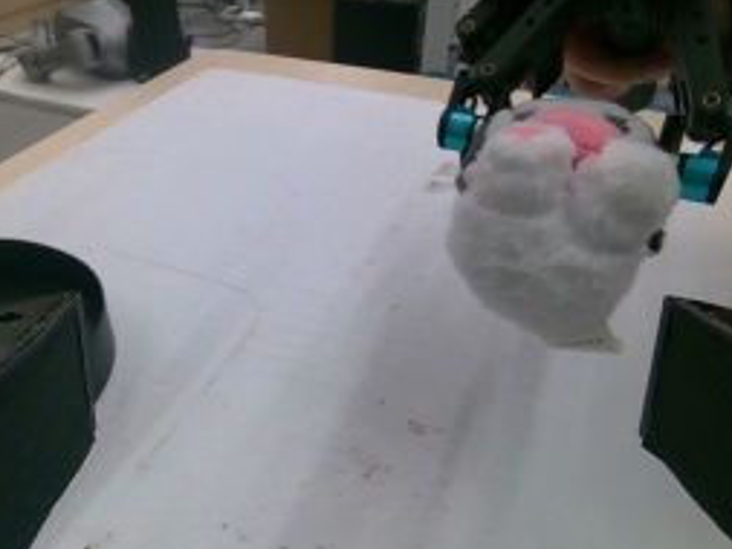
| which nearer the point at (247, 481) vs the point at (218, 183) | The point at (247, 481). |
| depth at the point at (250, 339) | 32.5 cm. |
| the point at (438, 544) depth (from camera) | 24.1 cm. |
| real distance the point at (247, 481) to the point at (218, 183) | 25.8 cm. |
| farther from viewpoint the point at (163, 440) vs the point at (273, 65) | The point at (273, 65). |
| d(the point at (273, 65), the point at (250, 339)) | 48.7 cm. |
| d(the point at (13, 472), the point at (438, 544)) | 20.4 cm. |
